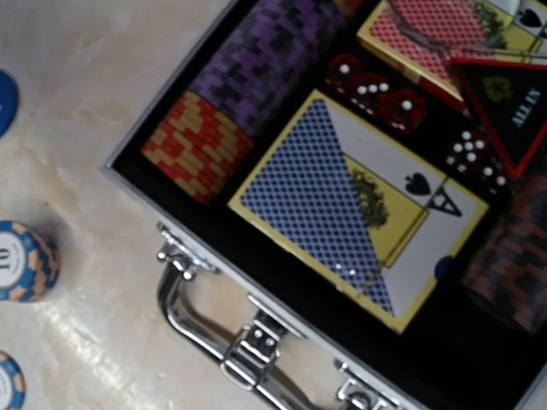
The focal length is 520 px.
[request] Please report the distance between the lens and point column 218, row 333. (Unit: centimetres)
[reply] around 23.6 cm
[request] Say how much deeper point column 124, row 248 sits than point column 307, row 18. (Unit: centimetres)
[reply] around 3.7 cm
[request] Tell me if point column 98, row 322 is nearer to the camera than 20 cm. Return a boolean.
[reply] false
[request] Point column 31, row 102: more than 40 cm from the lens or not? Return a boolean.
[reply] false
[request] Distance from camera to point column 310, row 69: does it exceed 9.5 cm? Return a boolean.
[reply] true
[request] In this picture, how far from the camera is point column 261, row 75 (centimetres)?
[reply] around 21.2 cm
